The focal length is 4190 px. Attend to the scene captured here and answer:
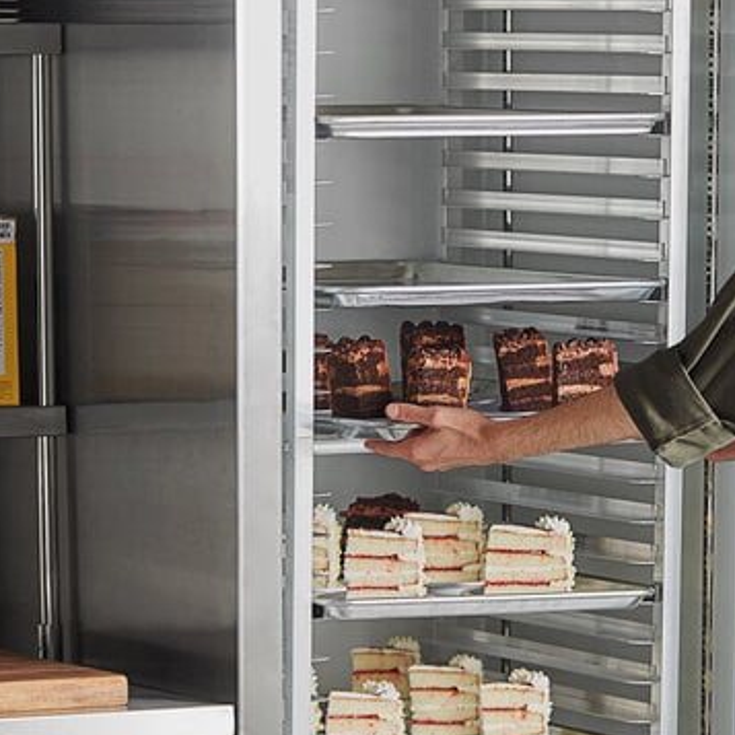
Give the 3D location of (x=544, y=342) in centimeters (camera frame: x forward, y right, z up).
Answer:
(663, 28, 4)

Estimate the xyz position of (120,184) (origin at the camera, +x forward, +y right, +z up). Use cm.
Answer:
(653, -38, 28)

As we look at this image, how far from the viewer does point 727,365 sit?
5.50 metres

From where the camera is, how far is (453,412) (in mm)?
6051

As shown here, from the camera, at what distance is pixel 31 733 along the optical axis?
5.93m

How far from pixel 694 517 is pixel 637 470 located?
13cm

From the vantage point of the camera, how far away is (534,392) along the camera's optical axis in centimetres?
660

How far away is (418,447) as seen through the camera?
6.06 metres

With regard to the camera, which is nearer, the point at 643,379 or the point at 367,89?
the point at 643,379

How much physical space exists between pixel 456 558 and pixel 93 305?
0.71 metres

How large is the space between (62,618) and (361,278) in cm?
76

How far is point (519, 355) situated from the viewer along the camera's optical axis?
21.6 feet

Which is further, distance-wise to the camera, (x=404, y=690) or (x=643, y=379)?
(x=404, y=690)

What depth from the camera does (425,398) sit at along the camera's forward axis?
257 inches

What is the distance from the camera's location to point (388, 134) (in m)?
6.05

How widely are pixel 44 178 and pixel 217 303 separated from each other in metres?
0.87

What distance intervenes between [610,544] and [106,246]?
100 centimetres

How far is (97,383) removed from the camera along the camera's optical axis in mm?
6688

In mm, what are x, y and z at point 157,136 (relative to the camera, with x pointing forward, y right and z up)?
(6290, -314, 345)

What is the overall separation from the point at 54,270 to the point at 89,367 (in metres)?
0.27
